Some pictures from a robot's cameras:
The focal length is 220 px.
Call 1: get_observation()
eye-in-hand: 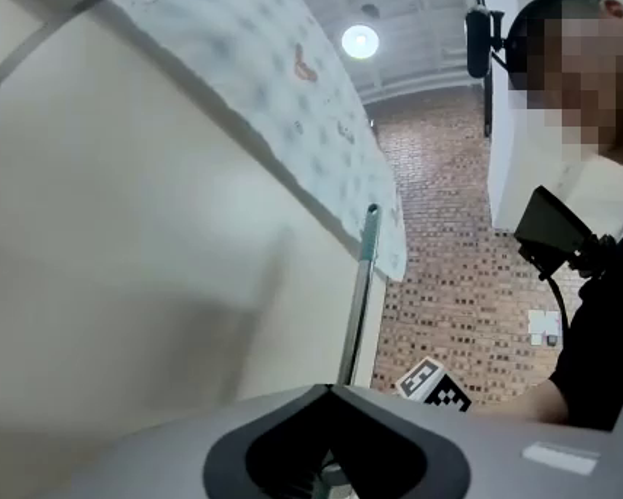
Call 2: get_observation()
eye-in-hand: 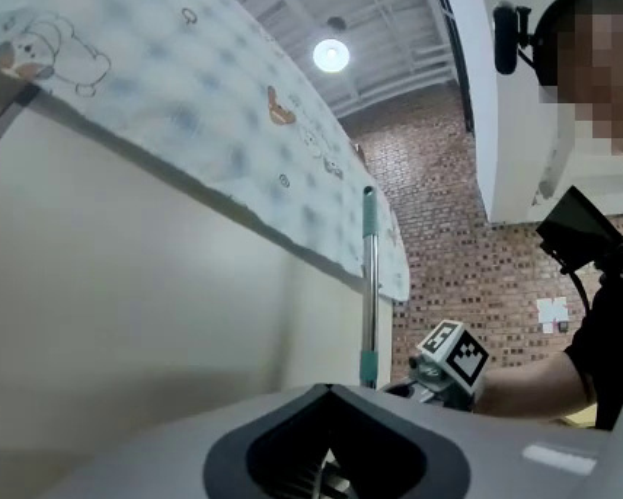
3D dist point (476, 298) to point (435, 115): 2.77 m
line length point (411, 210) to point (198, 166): 2.69 m
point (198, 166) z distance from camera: 0.21 m
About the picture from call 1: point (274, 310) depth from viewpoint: 0.29 m
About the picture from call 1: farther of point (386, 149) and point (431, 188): point (386, 149)
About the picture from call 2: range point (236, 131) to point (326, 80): 4.45 m
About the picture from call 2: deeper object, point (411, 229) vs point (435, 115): point (435, 115)
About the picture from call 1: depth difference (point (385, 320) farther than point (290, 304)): 1.86 m
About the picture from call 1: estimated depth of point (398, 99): 3.45 m
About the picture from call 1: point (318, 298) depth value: 0.38 m
